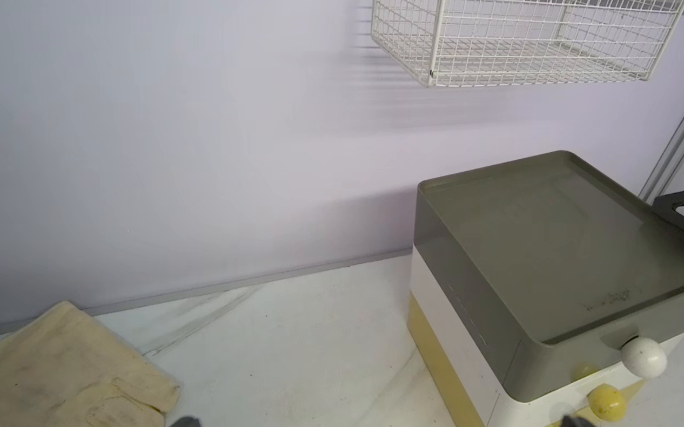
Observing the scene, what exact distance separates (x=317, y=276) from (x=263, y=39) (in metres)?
0.311

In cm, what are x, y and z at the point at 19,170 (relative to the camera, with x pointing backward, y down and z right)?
(-43.1, -4.1, -33.6)

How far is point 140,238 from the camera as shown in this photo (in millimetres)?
507

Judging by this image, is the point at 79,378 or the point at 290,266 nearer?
the point at 79,378

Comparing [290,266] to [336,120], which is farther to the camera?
[290,266]

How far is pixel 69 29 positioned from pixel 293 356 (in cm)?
38.4

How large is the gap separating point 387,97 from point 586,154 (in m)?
0.435

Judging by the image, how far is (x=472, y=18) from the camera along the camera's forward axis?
17.37 inches

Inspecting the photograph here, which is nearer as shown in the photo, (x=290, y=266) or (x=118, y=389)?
(x=118, y=389)

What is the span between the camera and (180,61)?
0.405 m

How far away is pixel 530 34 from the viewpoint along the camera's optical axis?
46.0 cm

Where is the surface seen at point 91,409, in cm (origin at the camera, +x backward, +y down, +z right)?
(-40.1, 19.1, -25.5)

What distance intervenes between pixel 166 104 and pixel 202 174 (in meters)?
0.086

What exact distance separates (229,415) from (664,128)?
895 mm

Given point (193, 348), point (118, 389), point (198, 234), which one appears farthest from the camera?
point (198, 234)

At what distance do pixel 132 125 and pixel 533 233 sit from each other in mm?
431

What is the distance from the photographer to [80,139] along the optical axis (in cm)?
42.7

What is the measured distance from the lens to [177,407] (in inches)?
16.27

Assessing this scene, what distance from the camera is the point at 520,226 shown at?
1.078 ft

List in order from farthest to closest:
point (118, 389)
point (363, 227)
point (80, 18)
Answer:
point (363, 227)
point (118, 389)
point (80, 18)

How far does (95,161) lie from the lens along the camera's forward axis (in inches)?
17.43

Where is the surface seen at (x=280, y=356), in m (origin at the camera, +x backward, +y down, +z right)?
(-0.461, 0.168, -0.074)

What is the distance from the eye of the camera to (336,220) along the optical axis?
57.1 centimetres
